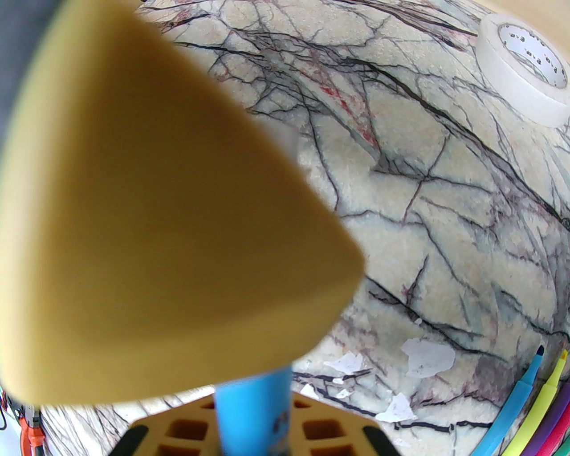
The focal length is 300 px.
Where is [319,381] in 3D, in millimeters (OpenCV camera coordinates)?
(37, 89, 158)

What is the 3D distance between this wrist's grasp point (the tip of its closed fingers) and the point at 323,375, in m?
0.086

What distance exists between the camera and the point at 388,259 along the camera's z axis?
164 millimetres

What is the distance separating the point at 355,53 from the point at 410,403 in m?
0.263

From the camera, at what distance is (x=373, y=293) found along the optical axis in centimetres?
16.2

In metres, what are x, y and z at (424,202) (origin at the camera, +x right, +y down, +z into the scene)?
(0.104, -0.017, 0.164)

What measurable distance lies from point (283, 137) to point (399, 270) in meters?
0.121

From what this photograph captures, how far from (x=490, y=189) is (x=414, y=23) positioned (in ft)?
0.585

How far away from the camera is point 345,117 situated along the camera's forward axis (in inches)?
7.74

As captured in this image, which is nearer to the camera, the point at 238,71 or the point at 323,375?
the point at 323,375

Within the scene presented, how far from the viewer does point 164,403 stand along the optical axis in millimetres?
184

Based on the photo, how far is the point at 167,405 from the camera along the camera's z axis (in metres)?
0.183

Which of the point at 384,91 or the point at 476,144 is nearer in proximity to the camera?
the point at 476,144

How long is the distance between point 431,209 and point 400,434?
0.142m

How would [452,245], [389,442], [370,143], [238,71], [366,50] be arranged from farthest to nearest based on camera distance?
[238,71] → [366,50] → [370,143] → [452,245] → [389,442]

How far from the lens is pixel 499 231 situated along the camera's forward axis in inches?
5.53

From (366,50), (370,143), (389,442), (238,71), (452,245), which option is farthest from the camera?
(238,71)

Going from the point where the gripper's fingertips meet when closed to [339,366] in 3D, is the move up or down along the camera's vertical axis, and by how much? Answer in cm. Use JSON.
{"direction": "down", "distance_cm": 3.0}

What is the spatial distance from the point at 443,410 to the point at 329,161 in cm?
18.0

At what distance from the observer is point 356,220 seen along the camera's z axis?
0.578 feet

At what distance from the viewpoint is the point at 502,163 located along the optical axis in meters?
0.148

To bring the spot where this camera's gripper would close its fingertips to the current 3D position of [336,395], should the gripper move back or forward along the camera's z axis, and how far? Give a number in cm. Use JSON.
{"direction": "forward", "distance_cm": 6.2}

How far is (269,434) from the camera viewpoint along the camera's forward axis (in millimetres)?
48

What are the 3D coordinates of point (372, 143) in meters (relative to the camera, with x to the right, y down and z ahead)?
(0.078, -0.059, 0.185)

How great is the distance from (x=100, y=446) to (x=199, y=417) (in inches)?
9.45

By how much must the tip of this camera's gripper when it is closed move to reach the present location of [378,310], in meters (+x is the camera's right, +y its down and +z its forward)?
(0.068, -0.003, 0.068)

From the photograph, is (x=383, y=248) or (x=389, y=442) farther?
(x=383, y=248)
